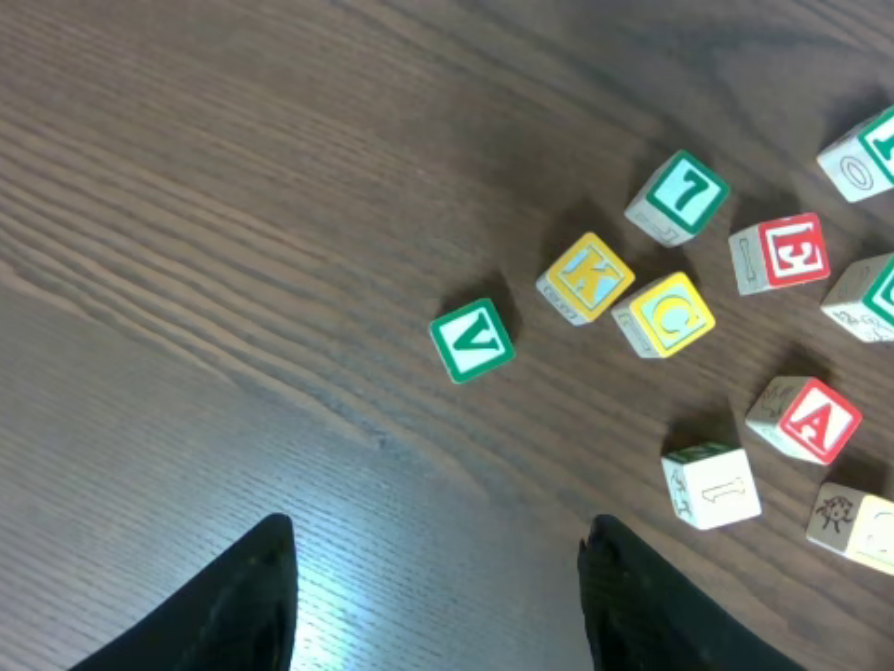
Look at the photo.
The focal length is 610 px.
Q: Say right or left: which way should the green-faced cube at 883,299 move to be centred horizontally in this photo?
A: left
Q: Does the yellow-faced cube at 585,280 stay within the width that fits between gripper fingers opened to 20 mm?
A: no
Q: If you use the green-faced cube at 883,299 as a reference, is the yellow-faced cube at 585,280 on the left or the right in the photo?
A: left
